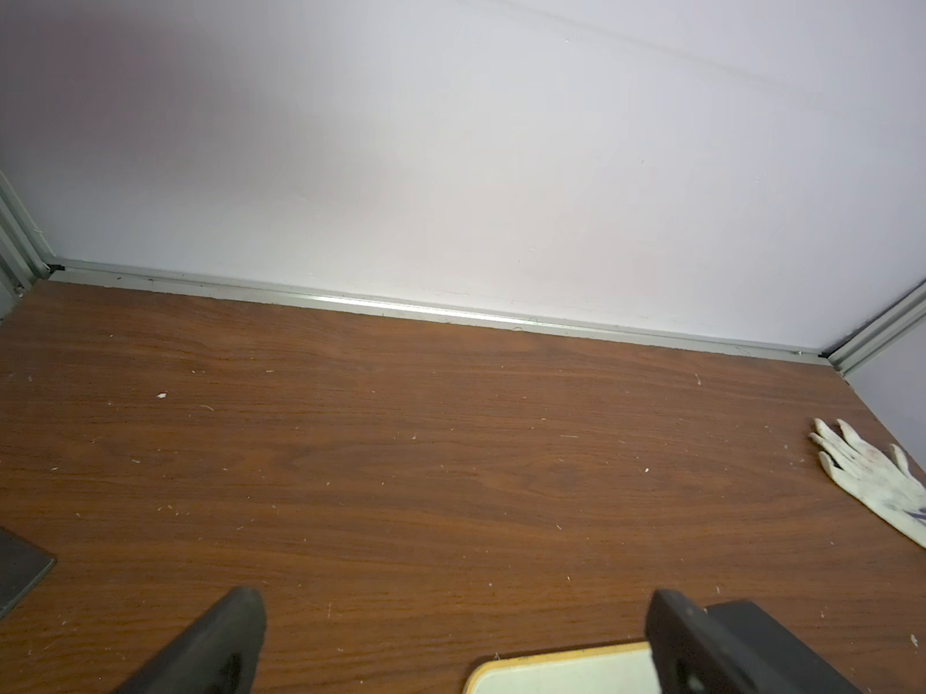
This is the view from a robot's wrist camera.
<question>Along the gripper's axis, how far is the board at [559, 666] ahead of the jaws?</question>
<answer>3.9 in</answer>
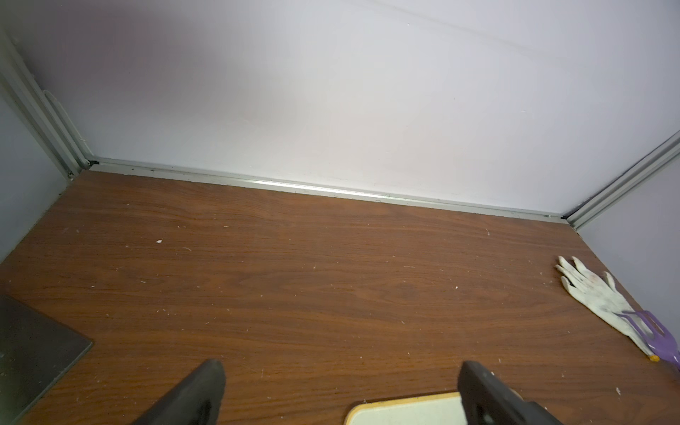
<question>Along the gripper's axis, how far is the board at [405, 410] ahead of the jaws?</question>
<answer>3.8 in</answer>
